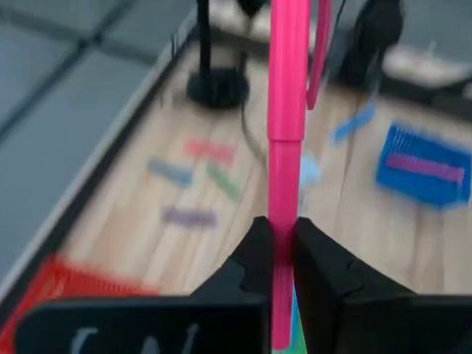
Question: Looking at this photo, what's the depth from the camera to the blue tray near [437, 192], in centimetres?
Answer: about 52.8 cm

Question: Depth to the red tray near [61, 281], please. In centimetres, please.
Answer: about 42.4 cm

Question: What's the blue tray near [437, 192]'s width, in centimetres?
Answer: about 15.4 cm

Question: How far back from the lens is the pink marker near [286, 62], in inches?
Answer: about 3.5 in

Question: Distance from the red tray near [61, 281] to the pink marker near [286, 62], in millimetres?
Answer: about 462 mm

